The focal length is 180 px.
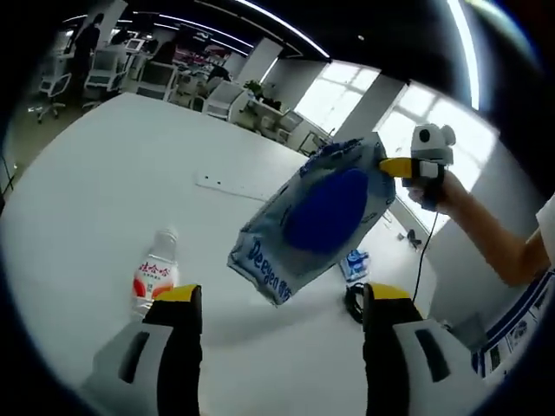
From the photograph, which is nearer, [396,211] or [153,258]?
[153,258]

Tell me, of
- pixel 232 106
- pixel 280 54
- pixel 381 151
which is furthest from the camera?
pixel 280 54

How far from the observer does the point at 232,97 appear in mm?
2067

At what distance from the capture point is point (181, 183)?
34.5 centimetres

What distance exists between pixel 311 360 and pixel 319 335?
0.168ft

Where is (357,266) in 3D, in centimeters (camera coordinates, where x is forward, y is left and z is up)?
(45.8, -20.8, -16.8)

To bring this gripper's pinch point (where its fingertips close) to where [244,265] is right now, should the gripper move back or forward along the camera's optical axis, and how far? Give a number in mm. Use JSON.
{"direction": "forward", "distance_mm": 46}

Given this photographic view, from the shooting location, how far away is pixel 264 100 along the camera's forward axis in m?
3.13

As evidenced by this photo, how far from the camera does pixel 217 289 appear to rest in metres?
0.23

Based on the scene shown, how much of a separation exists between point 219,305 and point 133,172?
0.993 feet

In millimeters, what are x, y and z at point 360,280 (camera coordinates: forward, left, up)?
(439, -213, -204)

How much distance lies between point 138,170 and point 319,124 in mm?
3810

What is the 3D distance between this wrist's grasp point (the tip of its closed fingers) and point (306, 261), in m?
0.08

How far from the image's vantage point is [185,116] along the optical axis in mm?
626

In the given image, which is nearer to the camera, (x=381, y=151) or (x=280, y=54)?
(x=381, y=151)

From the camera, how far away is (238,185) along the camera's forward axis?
46.0cm

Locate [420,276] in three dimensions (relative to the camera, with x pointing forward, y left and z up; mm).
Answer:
(787, -808, -417)

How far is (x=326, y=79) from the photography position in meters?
3.56

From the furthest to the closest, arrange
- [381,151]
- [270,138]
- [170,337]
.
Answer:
[270,138] → [381,151] → [170,337]

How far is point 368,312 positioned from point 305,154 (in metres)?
3.20

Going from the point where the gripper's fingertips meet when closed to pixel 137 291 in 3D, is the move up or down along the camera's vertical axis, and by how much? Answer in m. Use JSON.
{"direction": "down", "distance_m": 0.031}

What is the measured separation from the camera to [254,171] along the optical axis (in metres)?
0.58

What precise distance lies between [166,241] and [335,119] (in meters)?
3.71

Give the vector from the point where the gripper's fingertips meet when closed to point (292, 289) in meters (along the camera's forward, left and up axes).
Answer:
(0.086, -0.015, -0.054)

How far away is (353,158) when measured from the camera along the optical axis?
182 mm

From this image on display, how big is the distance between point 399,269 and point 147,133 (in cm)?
107.8

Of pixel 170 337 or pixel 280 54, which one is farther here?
pixel 280 54
